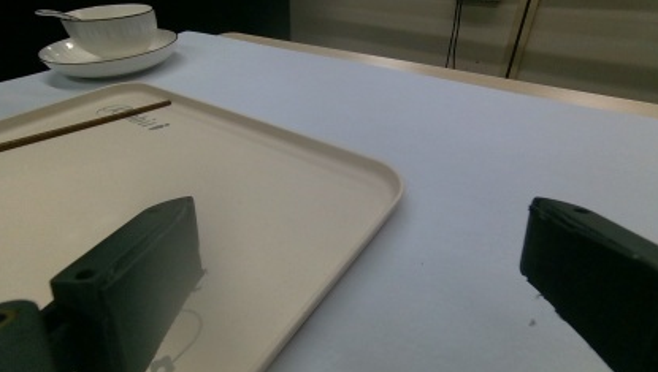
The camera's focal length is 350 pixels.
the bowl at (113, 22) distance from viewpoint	43 cm
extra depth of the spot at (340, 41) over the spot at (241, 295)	166 cm
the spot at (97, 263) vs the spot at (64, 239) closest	the spot at (97, 263)
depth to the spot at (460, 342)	16 cm
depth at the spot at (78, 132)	33 cm
